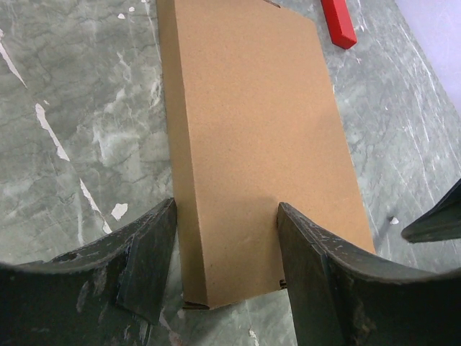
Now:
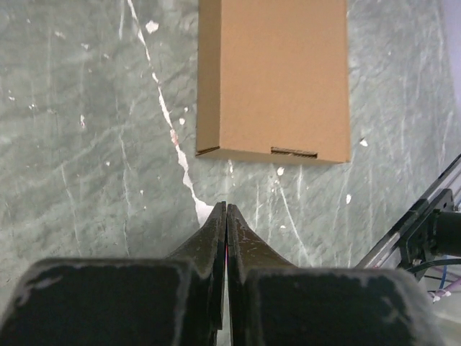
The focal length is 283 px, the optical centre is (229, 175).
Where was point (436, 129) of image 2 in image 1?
[458, 163]
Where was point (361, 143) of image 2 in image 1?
[392, 221]
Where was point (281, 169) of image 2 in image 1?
hidden
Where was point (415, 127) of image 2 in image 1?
[438, 173]
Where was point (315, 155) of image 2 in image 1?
hidden
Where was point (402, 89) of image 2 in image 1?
[411, 139]
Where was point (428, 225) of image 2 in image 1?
out of view
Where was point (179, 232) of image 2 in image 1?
out of view
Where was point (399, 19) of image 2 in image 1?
[383, 70]
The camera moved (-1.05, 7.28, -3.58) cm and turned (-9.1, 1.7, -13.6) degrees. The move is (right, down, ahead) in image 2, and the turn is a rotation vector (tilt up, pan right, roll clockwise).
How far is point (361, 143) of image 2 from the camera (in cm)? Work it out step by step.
Match in image 1: (392, 221)
Lens distortion: small
With the camera's turn undone = (392, 221) rotated by (9.1, -1.7, 13.6) degrees = (368, 210)
Disparity in y = 210 - 143 = 67 px
Pixels from centre = 210 - 175 = 35 px
Depth = (focal length * move down - pixels from centre * move ahead) / disparity = (283 * 7.28 - 35 * (-3.58)) / 67 = (2060.24 - (-125.3)) / 67 = 2185.54 / 67 = 32.6 cm
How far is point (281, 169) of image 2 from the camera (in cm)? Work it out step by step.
Match in image 1: hidden, so can't triangulate
Depth by eye ≈ 23.7 cm
